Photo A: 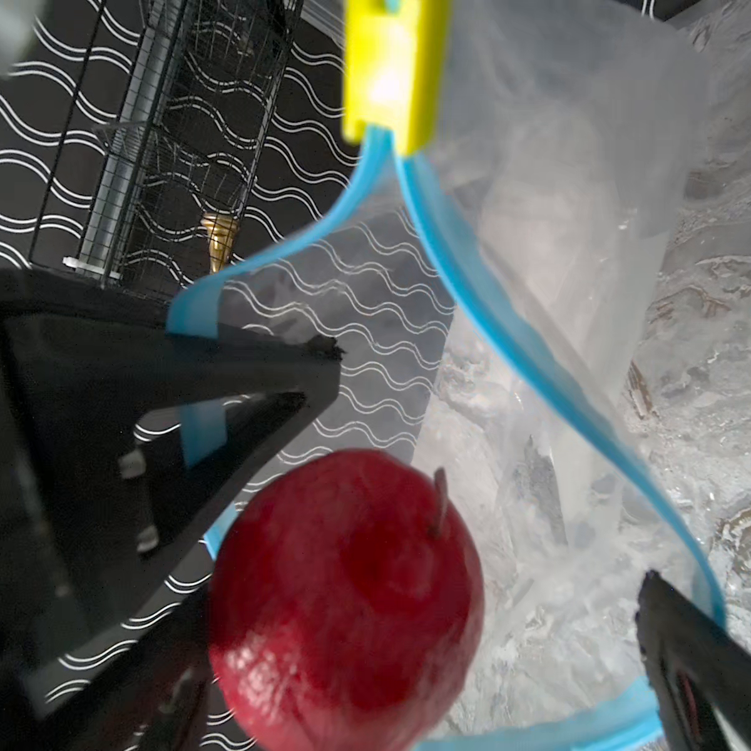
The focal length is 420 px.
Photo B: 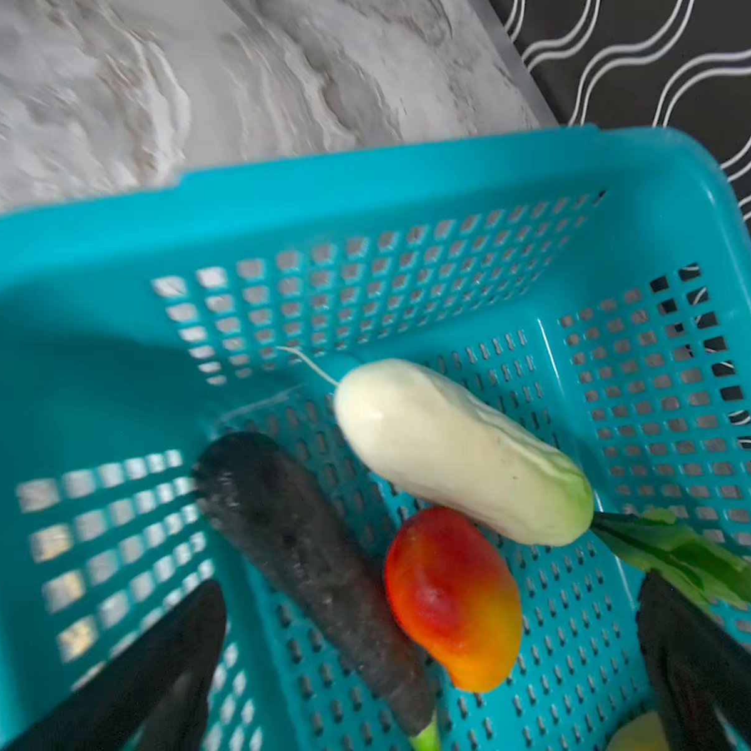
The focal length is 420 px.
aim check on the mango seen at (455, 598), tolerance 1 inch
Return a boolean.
False
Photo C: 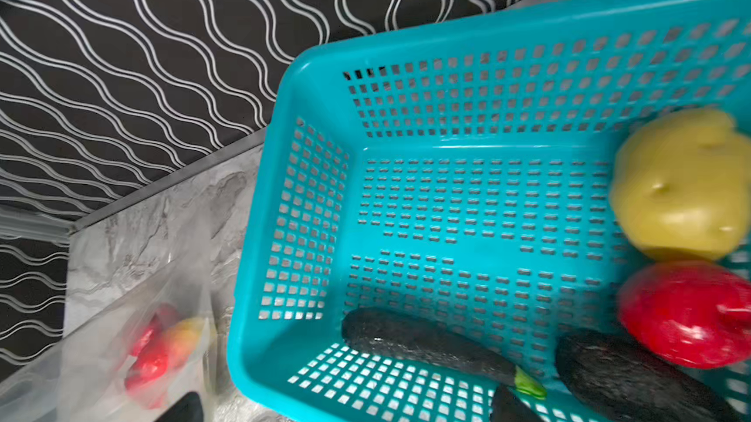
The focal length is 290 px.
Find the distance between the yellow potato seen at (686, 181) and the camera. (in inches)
About 6.9 inches.
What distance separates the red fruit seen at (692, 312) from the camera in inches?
About 6.5 inches.
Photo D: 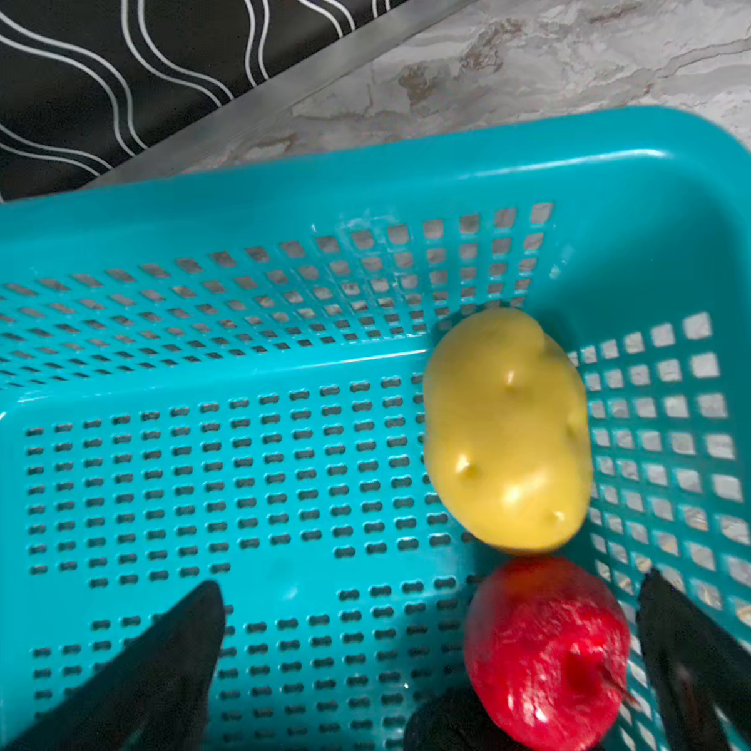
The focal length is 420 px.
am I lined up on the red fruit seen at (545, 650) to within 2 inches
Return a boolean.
False
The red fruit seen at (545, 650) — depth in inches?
About 5.7 inches.
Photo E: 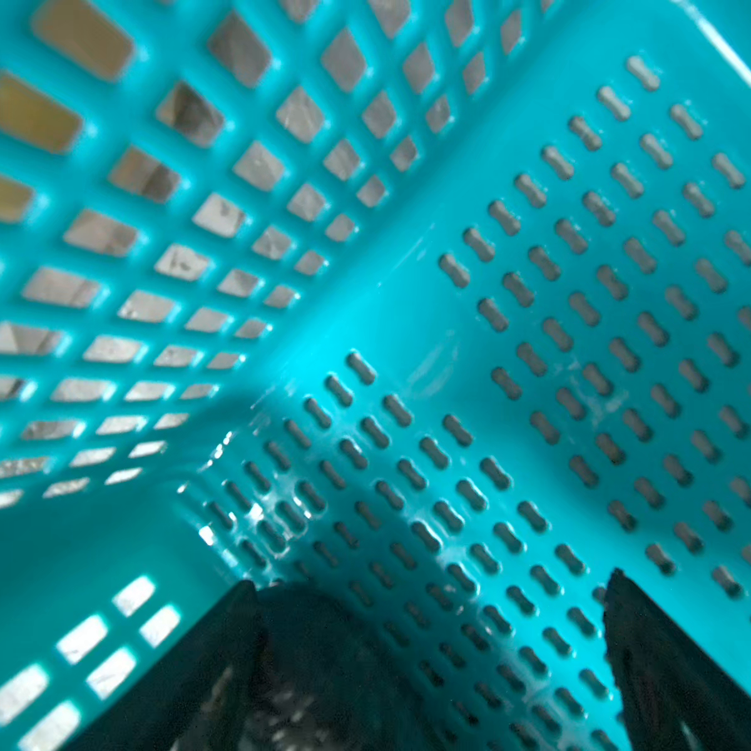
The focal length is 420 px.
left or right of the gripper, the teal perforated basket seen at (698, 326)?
Right.
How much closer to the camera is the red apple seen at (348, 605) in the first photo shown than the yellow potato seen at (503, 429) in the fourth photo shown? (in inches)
2.7 inches.
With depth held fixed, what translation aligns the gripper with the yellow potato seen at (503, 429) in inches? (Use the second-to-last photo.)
Right 1.0 inches / up 0.0 inches.
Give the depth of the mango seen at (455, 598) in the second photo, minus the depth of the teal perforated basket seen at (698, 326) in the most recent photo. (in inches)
2.0 inches.
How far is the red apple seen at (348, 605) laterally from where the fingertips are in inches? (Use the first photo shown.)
Left 0.6 inches.
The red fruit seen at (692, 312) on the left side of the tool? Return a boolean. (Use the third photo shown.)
False
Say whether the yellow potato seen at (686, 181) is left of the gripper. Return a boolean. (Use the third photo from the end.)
False
